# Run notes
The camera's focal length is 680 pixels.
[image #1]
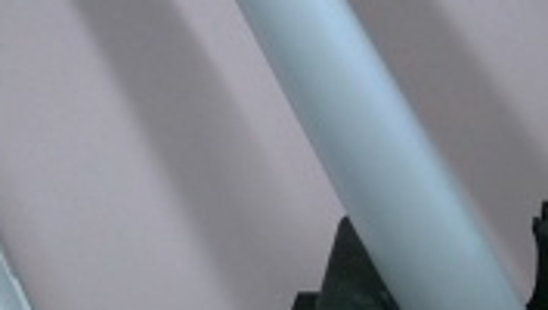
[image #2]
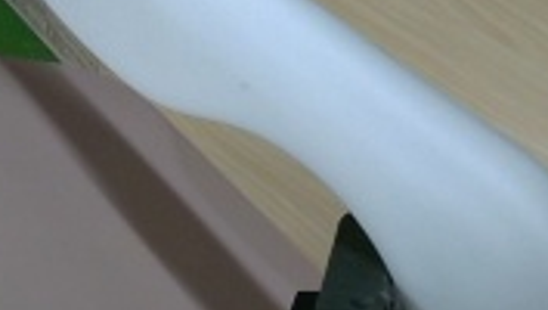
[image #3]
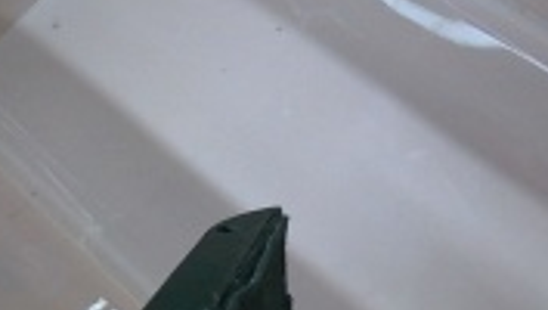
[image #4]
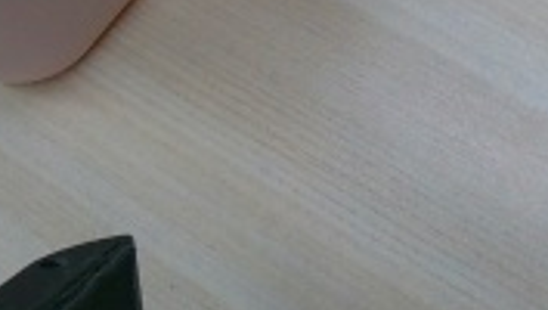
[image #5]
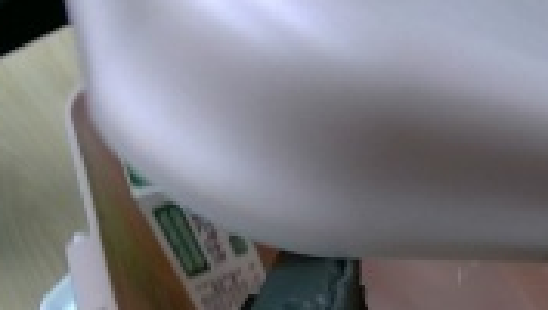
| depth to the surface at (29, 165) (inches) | 19 |
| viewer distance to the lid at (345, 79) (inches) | 3 |
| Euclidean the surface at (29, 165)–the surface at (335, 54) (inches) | 17 |
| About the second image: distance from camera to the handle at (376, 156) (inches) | 3 |
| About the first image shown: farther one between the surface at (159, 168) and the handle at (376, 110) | surface at (159, 168) |
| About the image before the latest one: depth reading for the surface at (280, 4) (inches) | 7 |
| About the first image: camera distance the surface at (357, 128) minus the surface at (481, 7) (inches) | -3 |
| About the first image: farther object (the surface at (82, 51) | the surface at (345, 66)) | surface at (82, 51) |
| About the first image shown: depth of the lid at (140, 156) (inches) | 7 |
